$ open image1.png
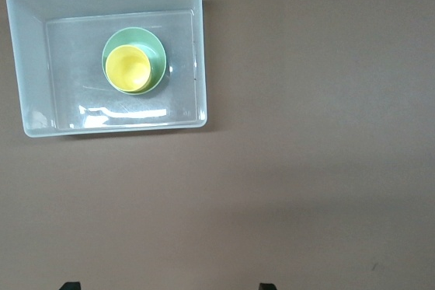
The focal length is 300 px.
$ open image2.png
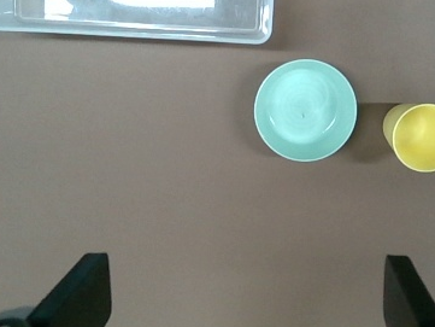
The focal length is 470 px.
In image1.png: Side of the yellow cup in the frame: left.
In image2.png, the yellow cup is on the right.
